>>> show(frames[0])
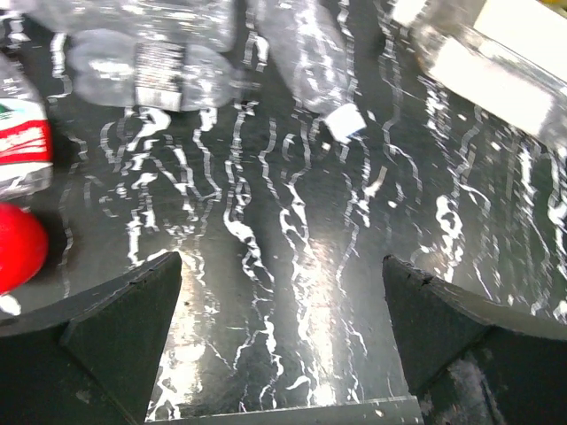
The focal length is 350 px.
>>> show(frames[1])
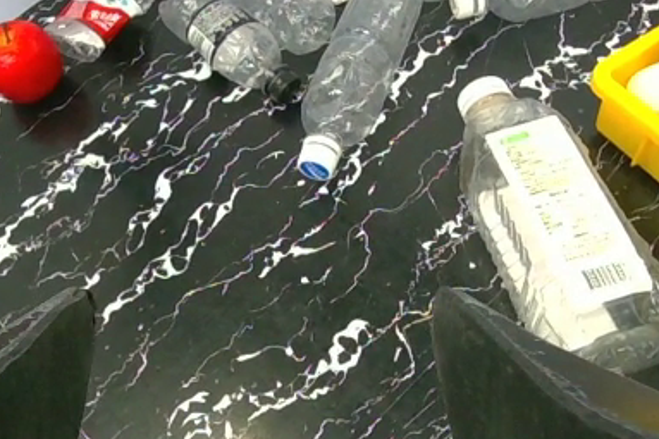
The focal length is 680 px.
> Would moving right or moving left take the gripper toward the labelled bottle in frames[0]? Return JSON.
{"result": "left"}
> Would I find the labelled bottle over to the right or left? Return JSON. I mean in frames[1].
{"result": "right"}
